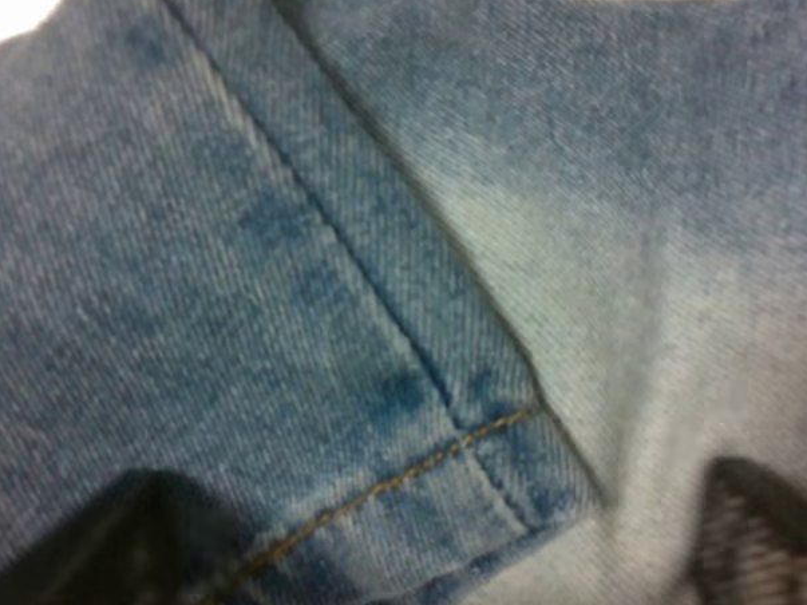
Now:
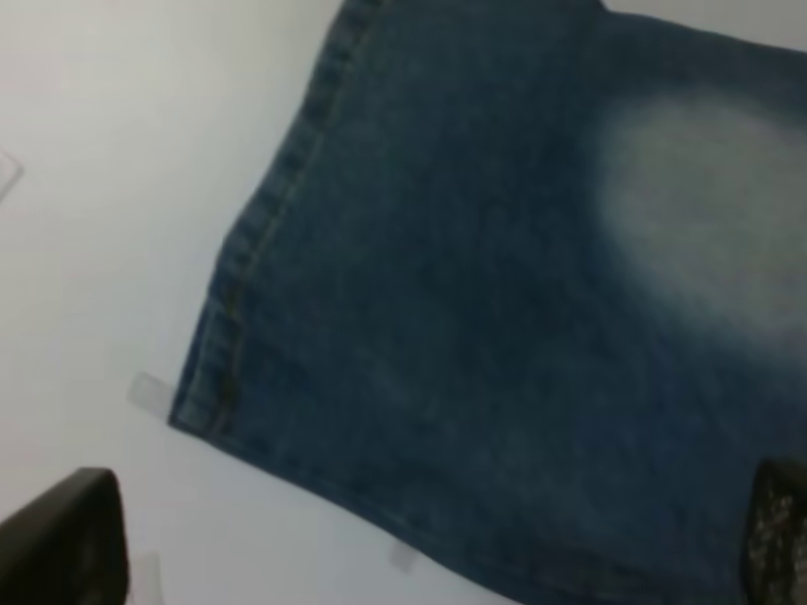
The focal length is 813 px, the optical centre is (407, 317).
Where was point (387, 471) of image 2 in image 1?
out of view
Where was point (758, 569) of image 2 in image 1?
on the gripper
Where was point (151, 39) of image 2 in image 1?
out of view
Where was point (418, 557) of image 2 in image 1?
out of view
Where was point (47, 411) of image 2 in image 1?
out of view
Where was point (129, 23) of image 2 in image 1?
out of view
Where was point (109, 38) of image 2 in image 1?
out of view
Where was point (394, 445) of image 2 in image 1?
out of view
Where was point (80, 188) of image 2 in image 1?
out of view
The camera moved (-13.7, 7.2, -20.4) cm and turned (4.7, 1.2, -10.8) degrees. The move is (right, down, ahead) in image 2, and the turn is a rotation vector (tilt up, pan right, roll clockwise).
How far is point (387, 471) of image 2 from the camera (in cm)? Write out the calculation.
Match in image 1: out of view, so can't triangulate
Estimated depth ≈ 34.3 cm
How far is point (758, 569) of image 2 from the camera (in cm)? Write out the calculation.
Match in image 1: it moves with the camera, so can't triangulate
Estimated depth ≈ 10.8 cm
